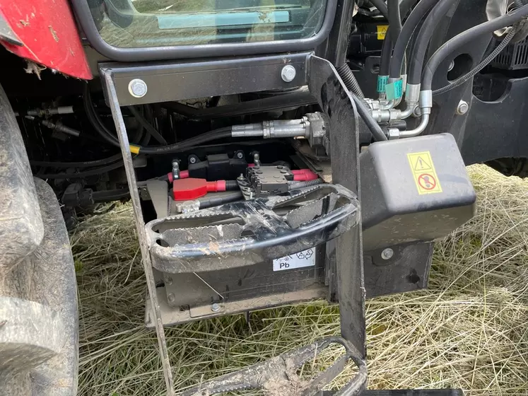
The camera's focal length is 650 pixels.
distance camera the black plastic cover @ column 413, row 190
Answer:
approx. 1.23 m
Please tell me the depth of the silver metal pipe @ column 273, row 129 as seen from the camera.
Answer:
approx. 1.38 m
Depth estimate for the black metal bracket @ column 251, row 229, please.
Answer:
approx. 1.14 m
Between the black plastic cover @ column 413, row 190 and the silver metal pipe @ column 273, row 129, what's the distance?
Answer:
approx. 0.33 m
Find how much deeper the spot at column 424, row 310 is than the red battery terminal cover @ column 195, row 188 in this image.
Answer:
approx. 0.44 m
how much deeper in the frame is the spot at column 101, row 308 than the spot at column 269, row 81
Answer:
approx. 0.70 m
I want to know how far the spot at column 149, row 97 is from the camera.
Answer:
approx. 1.16 m
